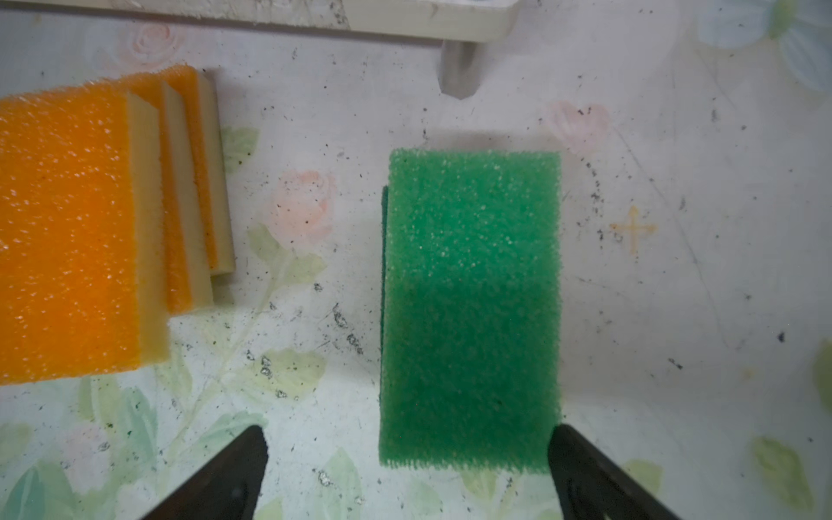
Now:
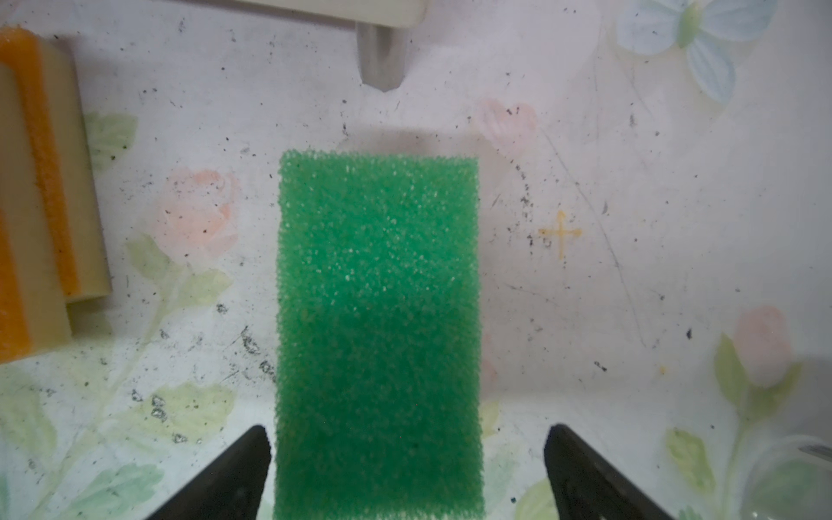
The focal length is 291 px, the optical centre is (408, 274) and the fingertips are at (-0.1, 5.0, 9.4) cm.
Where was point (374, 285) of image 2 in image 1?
[465, 261]
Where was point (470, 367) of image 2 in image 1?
[550, 338]
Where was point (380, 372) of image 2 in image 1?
[470, 336]
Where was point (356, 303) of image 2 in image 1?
[450, 276]
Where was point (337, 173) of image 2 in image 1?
[436, 166]
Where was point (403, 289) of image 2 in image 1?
[490, 265]
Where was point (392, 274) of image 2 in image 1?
[481, 252]
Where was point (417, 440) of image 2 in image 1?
[500, 397]
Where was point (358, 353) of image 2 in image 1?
[450, 318]
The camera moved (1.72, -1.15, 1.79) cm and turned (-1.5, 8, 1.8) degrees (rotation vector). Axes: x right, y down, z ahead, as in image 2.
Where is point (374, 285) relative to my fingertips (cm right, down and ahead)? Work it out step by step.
Match in image 1: (465, 261)
Lens distortion: small
Corrected for the turn = (465, 261) rotated by (1.5, -8, -1.8) degrees = (423, 253)
Disparity in x = 423 - 374 = 49 px
Pixels from centre = 423 - 408 = 15 px
Depth = (focal length * move right - pixels from centre * move ahead) / disparity = (291 * 1.72 - 15 * 1.79) / 49 = (500.52 - 26.85) / 49 = 473.67 / 49 = 9.7 cm
Right of the camera = (x - centre x) * depth / focal length = (374 - 408) * 9.7 / 291 = -1.1 cm
Down from the camera = (y - centre y) * depth / focal length = (285 - 274) * 9.7 / 291 = 0.4 cm
Offset = (right, down, depth) - fingertips = (-1.1, 0.4, 9.7) - (-0.1, 5.0, 9.4) = (-1.0, -4.6, 0.3) cm
Between the fingers? no
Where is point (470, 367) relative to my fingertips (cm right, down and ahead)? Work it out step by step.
Match in image 1: (550, 338)
Lens distortion: small
Corrected for the turn = (550, 338) rotated by (1.5, -8, -1.8) degrees = (504, 323)
Disparity in y = 323 - 367 = -44 px
Pixels from centre = 323 - 274 = 49 px
Depth = (focal length * move down - pixels from centre * move ahead) / disparity = (291 * (-1.15) - 49 * 1.79) / (-44) = (-334.65 - 87.71) / (-44) = -422.36 / (-44) = 9.6 cm
Right of the camera: about 2.1 cm
Down from the camera: about 2.9 cm
Offset = (right, down, depth) - fingertips = (2.1, 2.9, 9.6) - (-0.1, 5.0, 9.4) = (2.2, -2.1, 0.2) cm
Between the fingers? no
